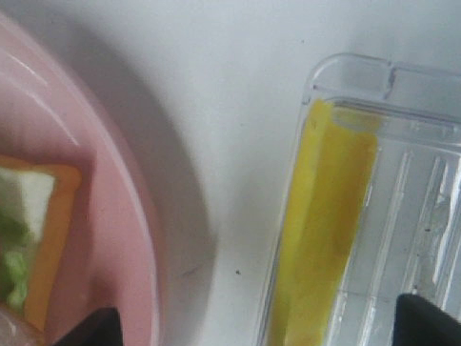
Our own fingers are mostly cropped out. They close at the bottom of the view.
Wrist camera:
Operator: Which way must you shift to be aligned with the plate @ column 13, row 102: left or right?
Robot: Left
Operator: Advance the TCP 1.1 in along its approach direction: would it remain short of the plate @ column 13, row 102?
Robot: Yes
